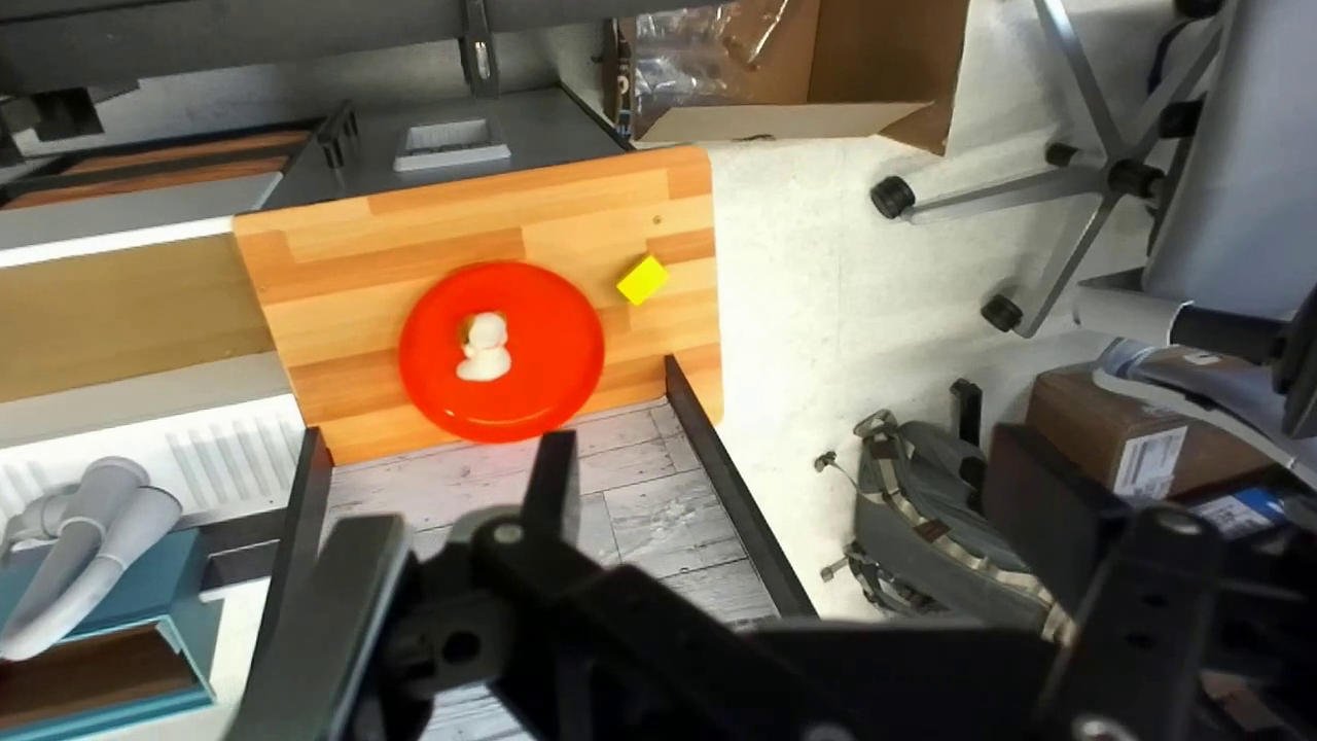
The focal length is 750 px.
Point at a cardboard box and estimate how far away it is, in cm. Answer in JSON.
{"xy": [1154, 454], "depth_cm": 141.1}
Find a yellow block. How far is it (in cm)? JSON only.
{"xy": [646, 276], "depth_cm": 67.7}
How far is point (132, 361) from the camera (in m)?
0.72
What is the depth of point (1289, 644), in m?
0.11
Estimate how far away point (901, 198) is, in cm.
122.6
